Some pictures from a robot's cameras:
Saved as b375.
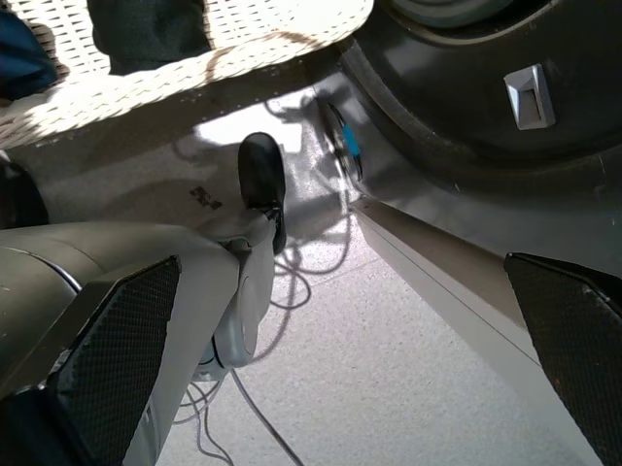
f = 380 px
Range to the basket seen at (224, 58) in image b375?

21.4 cm.

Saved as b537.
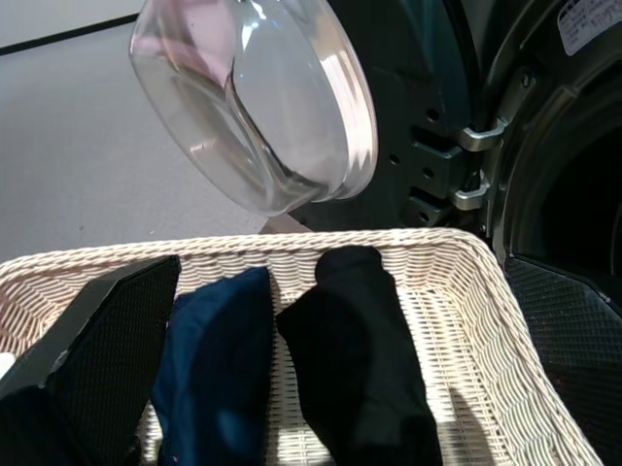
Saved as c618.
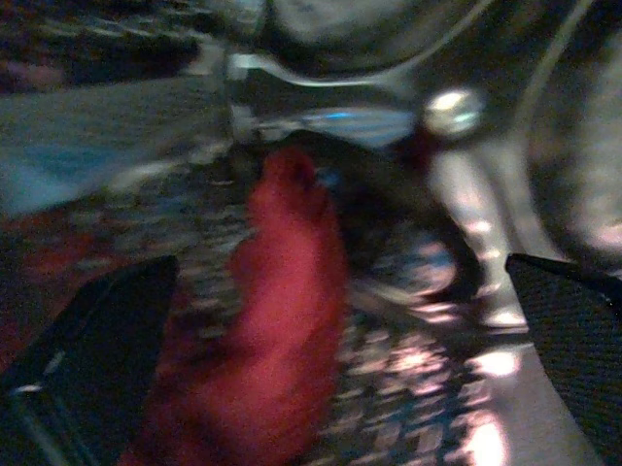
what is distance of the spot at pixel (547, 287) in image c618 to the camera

8.8 cm.

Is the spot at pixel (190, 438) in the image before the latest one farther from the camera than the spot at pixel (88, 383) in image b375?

Yes.

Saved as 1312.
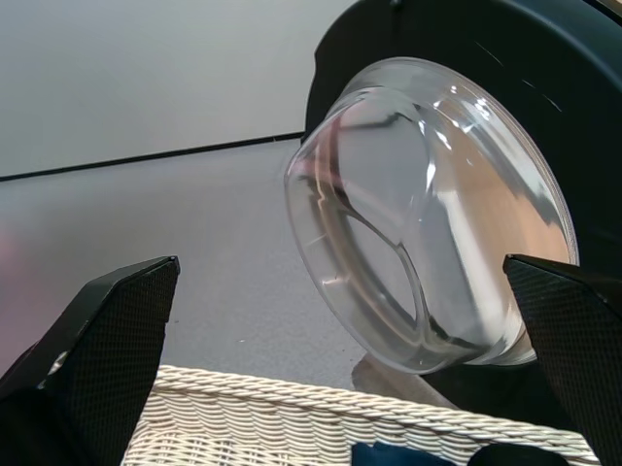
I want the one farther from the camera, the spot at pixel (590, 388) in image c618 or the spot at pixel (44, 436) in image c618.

The spot at pixel (590, 388) in image c618.

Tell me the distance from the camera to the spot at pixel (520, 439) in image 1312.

26.0 cm.

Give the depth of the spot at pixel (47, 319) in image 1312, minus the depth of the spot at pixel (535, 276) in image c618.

93.4 cm.

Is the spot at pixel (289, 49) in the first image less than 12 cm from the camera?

No.

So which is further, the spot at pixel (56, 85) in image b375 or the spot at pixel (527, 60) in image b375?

The spot at pixel (56, 85) in image b375.

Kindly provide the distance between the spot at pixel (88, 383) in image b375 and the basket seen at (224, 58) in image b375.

19.4 cm.

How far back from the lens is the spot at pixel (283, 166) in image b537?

33.8 cm.

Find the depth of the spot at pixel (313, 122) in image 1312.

41.4 cm.

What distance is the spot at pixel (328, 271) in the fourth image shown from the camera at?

41.8 cm.

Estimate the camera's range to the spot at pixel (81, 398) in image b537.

6.3 cm.

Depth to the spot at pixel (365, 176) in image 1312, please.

33.1 cm.

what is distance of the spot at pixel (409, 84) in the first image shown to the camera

21.8 cm.

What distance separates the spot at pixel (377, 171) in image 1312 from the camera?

31.5 cm.

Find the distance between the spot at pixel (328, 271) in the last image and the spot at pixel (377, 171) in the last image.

14.4 cm.

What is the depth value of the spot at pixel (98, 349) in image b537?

6.9 cm.

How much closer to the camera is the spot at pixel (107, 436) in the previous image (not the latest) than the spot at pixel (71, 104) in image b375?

14.0 cm.

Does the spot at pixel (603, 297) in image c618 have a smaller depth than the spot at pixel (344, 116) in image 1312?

Yes.

